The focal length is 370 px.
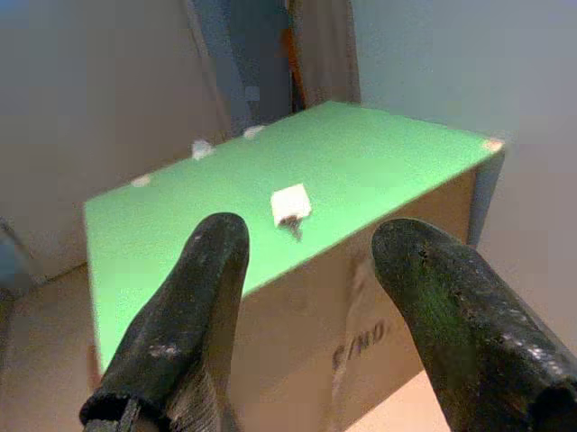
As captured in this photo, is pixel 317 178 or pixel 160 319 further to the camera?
pixel 317 178

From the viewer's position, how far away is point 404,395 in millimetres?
756

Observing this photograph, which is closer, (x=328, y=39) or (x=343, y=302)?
(x=343, y=302)

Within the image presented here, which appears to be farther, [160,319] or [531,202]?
[531,202]

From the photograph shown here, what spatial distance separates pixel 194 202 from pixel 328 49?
63.5cm

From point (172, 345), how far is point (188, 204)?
1.772ft

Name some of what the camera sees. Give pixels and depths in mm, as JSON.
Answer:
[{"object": "keys", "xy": [290, 205], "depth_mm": 491}]

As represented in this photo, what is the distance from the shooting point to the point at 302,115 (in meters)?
0.831

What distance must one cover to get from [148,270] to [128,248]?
7.6 cm

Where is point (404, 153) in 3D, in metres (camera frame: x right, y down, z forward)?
(0.179, -0.092, 0.566)

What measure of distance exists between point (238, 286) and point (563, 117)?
0.521m

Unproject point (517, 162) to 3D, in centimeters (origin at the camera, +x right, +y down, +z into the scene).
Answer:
(33.0, -7.3, 52.6)

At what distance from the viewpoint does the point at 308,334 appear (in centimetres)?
50.3

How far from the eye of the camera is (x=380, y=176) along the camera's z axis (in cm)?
52.1

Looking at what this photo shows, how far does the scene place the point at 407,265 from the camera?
85mm

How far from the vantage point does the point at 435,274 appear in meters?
0.072

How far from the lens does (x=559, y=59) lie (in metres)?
0.429

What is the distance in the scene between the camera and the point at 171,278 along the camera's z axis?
70 millimetres
